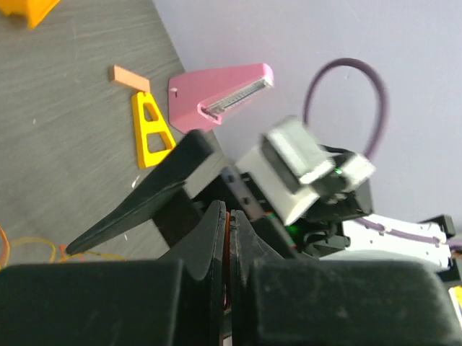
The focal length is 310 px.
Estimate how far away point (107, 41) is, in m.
0.503
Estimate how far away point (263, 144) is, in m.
0.198
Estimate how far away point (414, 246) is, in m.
0.399
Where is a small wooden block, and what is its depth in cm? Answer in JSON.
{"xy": [122, 76], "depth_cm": 49.7}
